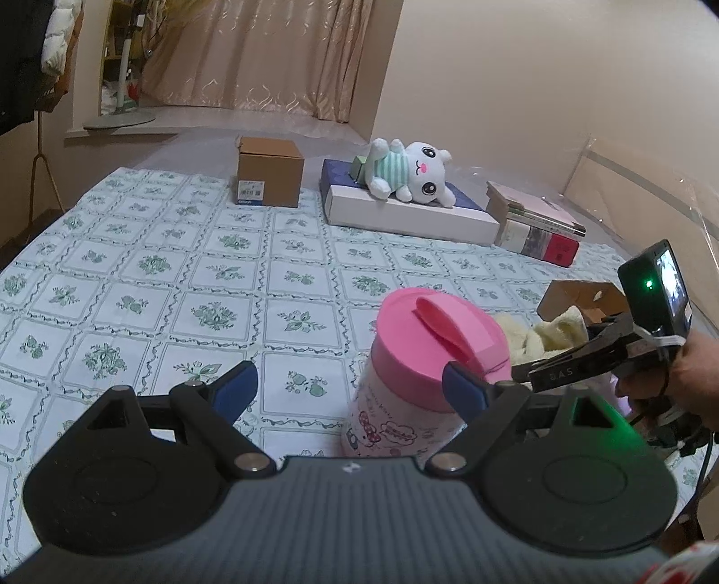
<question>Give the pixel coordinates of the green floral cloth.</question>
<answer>(179, 278)</answer>
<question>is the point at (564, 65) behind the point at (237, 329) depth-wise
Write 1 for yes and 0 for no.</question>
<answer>1</answer>
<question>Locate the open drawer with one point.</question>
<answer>This photo doesn't show any open drawer.</answer>
